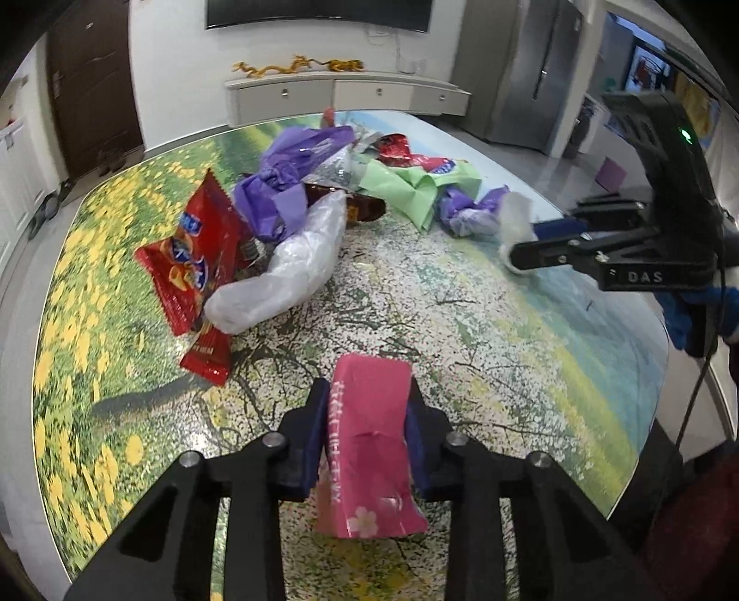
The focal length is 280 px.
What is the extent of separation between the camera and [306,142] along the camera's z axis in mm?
158

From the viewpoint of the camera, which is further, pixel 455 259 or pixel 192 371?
pixel 455 259

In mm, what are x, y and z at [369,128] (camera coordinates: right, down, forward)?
(6, -274, 363)

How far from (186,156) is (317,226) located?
30.1 cm

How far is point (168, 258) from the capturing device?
124mm

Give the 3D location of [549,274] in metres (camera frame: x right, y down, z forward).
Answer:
(0.161, -0.033, 0.210)

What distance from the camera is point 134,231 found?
0.631 ft

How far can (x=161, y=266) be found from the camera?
12.7cm

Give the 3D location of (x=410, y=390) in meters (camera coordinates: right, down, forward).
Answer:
(0.018, 0.031, 0.108)

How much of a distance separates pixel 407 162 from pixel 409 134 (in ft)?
0.594

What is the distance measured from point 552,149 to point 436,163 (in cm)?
307.9

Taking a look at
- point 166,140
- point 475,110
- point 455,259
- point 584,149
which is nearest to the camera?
point 455,259

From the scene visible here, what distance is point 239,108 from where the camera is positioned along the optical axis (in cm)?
117.7

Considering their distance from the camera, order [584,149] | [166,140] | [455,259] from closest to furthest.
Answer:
[455,259], [166,140], [584,149]

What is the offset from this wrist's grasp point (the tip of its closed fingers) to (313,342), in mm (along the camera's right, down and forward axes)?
(-28, -18, 20)

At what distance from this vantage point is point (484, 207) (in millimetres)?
197

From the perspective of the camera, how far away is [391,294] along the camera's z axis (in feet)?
0.576

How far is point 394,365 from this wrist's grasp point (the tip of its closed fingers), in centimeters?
2.7

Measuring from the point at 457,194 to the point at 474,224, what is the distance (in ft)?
0.096

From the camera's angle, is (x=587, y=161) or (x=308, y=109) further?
(x=587, y=161)

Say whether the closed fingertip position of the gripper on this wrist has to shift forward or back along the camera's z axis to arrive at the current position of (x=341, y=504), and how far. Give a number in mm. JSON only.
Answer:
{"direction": "back", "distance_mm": 53}

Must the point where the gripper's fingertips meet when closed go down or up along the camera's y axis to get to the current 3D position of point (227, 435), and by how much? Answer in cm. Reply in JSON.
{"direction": "down", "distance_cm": 2.4}

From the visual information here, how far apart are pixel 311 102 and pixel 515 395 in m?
1.856

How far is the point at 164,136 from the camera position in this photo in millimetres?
1232

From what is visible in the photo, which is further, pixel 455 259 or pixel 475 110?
pixel 475 110

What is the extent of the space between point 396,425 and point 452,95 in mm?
2480

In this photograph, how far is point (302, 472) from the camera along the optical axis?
69mm
